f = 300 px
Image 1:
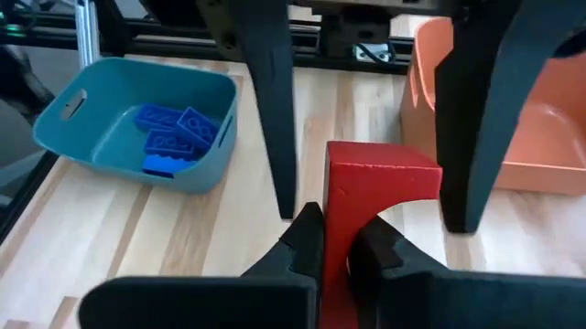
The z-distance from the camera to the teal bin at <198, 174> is 12.1 inches.
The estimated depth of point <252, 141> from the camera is 16.1 inches.
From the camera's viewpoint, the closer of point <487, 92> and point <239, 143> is point <487, 92>.
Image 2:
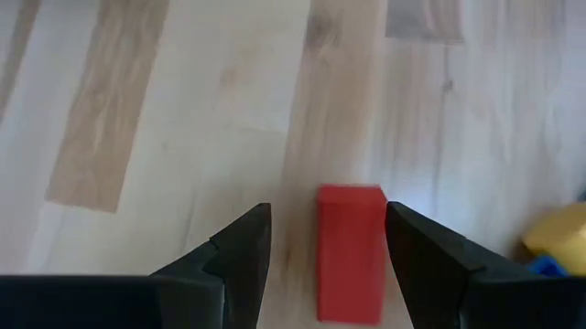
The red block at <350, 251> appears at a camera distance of 4.9 inches.
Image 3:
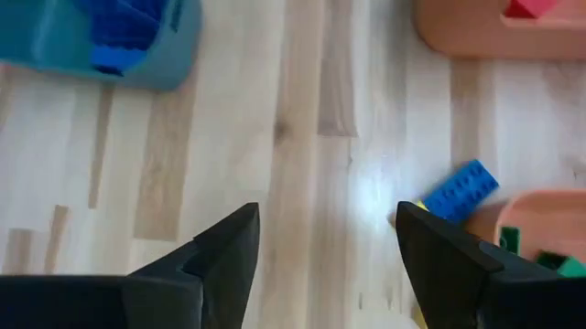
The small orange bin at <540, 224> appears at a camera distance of 10.6 inches.
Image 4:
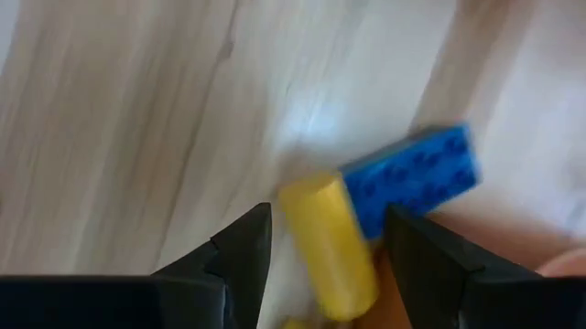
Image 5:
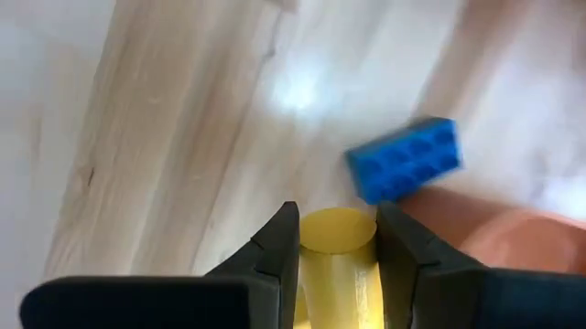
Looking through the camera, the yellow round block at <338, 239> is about 3.5 inches away.
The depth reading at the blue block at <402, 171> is 6.9 inches.
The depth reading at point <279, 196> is 7.3 inches.
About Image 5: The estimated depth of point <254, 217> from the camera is 7.3 inches.
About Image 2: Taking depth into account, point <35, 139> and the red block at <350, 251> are 7.5 inches apart.
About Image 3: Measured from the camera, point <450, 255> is 2.8 inches away.
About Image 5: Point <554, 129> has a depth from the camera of 8.4 inches.
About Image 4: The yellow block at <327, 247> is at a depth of 4.9 inches.
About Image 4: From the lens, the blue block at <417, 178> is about 5.3 inches away.
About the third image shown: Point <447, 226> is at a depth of 3.3 inches.
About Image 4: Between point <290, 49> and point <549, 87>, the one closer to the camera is point <290, 49>.
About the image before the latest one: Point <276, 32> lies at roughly 5.2 inches from the camera.
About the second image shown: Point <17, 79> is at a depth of 7.2 inches.
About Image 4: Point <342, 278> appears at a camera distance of 5.1 inches.
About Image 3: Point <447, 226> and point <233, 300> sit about 2.5 inches from each other.
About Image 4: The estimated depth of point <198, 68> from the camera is 5.1 inches.
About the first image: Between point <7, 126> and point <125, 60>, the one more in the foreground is point <125, 60>.
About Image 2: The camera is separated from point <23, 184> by 6.7 inches.
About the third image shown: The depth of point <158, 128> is 12.1 inches.
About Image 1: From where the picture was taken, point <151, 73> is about 15.3 inches away.
